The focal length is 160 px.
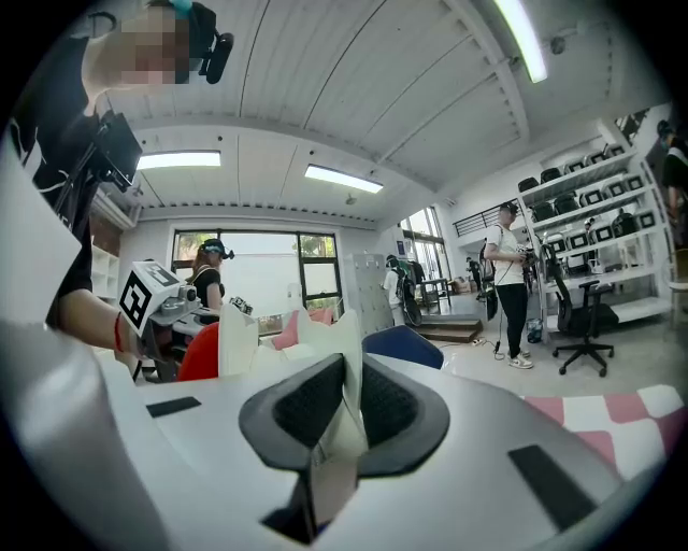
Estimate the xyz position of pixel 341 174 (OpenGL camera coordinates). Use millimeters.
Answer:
(-60, 1324, -1955)

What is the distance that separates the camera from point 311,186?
264.5 cm

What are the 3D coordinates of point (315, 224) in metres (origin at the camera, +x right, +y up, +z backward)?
(-0.713, 1.185, -3.689)

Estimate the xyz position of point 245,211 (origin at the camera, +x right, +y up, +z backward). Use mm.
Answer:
(-1984, 1254, -2804)

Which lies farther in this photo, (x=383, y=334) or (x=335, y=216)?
(x=335, y=216)

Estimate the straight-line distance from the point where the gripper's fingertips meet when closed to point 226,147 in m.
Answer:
2.597

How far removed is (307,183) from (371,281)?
2.331 metres

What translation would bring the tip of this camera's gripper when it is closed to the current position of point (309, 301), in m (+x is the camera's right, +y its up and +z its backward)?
(-0.839, -0.570, -3.547)

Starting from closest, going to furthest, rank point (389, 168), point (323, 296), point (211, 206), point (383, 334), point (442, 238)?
point (383, 334), point (389, 168), point (211, 206), point (323, 296), point (442, 238)

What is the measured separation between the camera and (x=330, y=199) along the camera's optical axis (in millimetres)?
3133

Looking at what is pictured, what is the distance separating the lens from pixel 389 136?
68.17 inches

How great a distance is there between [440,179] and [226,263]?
4.580 m

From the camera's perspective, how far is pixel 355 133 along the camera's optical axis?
1678mm

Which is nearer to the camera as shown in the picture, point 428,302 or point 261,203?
point 261,203

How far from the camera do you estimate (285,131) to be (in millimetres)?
1387

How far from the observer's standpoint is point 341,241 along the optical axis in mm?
3965

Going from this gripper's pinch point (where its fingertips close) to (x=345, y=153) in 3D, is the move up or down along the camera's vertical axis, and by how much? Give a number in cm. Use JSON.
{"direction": "up", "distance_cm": 160.5}

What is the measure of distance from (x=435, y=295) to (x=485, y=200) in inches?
203.68

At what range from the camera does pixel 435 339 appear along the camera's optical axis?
2.512 metres

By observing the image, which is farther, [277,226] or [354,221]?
[354,221]

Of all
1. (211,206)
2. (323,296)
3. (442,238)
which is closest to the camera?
(211,206)

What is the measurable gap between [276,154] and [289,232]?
6.398ft

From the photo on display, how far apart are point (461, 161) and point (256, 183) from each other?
3.531 meters

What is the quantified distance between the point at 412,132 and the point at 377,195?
1.540 m

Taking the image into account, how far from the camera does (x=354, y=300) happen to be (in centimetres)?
347.6

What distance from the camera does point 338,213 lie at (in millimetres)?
3779

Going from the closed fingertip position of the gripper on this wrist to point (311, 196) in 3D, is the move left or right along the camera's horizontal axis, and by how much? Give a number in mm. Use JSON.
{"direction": "left", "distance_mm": 665}
